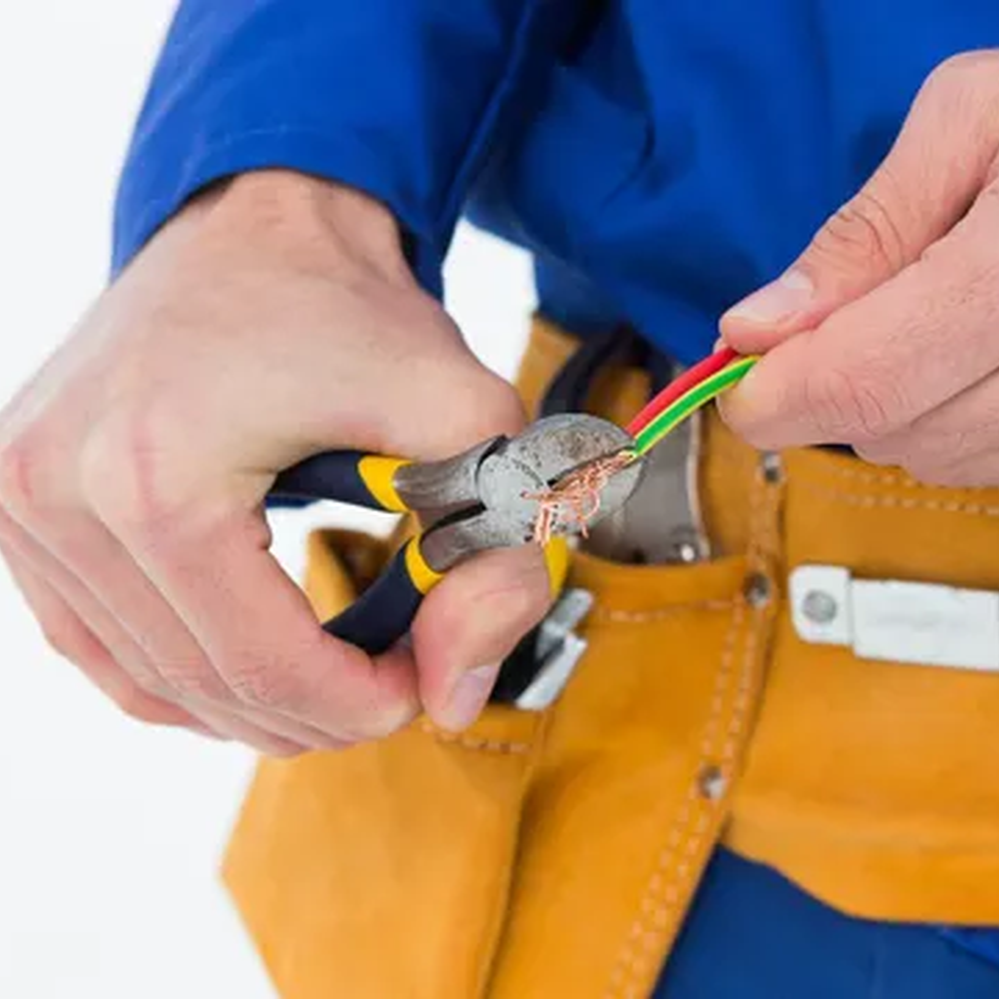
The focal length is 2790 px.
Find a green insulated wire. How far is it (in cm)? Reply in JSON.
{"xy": [689, 403], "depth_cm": 72.0}
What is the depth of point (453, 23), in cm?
90.6
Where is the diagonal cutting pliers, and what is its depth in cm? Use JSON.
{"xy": [456, 509], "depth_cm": 74.8}
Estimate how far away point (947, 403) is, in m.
0.71
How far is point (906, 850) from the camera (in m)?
0.86
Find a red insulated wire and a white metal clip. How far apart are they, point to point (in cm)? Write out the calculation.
Red insulated wire: pixel (681, 387), depth ≈ 72.5 cm
White metal clip: pixel (936, 620), depth ≈ 85.3 cm
Gap across the image ≈ 10.2 cm
Depth gap = 85.3 - 72.5 = 12.8 cm
Distance = sqrt(gap across the image^2 + depth gap^2) = sqrt(10.2^2 + 12.8^2) = 16.4 cm
